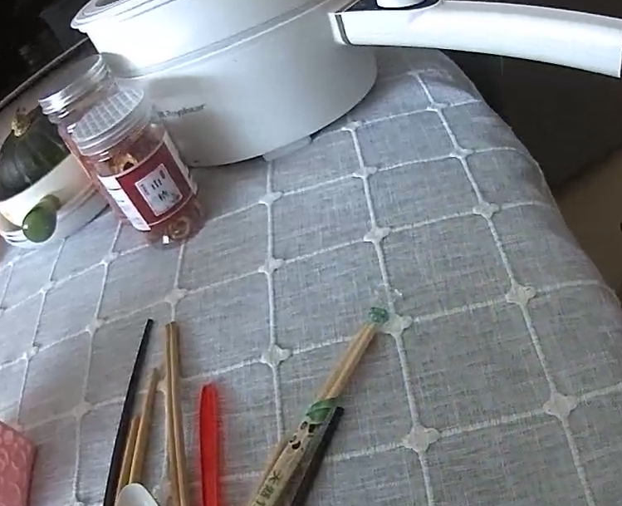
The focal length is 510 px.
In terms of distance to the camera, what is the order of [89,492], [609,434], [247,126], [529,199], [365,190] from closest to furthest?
[609,434] → [89,492] → [529,199] → [365,190] → [247,126]

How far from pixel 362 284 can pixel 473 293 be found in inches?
2.61

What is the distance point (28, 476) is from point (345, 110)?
36.3 centimetres

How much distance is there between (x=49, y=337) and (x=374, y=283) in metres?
0.27

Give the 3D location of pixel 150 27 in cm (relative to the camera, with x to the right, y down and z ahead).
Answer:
(-11.3, -16.4, 32.4)

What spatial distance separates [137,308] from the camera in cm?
35.9

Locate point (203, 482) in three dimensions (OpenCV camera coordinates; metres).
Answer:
(-0.059, 0.116, 0.245)

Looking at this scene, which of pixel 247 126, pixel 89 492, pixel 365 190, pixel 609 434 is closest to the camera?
pixel 609 434

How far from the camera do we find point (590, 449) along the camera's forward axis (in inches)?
7.65

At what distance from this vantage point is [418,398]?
24.3cm

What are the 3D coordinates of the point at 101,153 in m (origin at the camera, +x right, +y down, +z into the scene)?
(-0.142, -0.076, 0.328)

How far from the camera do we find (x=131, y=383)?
31.0 cm

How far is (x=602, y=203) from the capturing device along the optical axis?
0.69m

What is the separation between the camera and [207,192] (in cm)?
42.3

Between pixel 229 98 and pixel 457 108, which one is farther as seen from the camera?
pixel 457 108

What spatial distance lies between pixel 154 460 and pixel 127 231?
224 mm

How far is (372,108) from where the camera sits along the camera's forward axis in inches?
17.12

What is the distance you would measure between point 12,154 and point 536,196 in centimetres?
44.6

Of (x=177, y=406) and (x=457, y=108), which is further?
(x=457, y=108)

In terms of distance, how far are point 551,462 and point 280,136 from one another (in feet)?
1.01

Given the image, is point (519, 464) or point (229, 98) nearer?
point (519, 464)

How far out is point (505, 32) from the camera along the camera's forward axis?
29.7 centimetres

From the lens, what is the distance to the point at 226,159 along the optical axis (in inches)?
16.49
